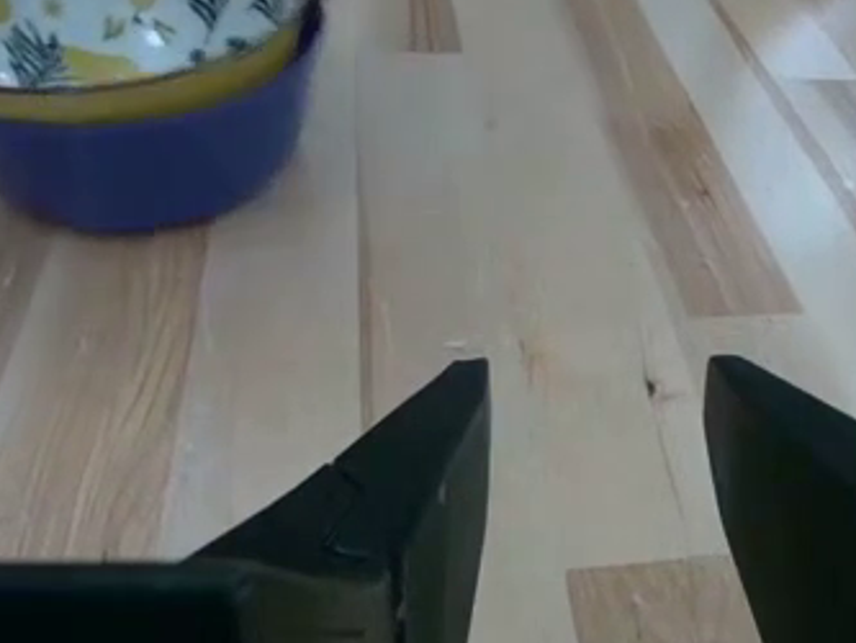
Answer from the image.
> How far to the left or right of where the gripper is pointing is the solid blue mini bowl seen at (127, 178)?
left 12.0 cm
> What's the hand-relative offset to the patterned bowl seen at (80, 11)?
left 15.8 cm; up 3.8 cm; forward 18.5 cm
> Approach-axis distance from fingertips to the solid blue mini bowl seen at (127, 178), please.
about 12.2 cm
